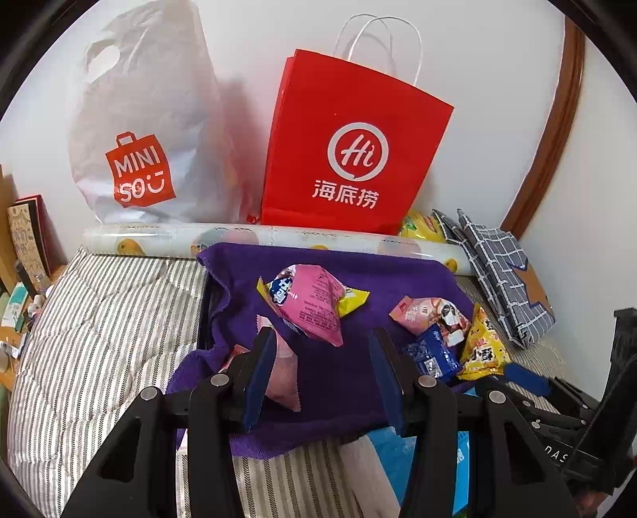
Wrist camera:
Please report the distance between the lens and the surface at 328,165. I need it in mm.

Around 306 millimetres.

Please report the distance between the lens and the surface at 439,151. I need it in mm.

Around 423 millimetres.

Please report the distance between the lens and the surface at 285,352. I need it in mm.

Around 168 millimetres.

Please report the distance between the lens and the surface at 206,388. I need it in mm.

Around 68 millimetres.

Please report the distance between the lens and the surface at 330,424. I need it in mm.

Around 144 millimetres.

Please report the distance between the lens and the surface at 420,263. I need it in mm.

Around 355 millimetres.

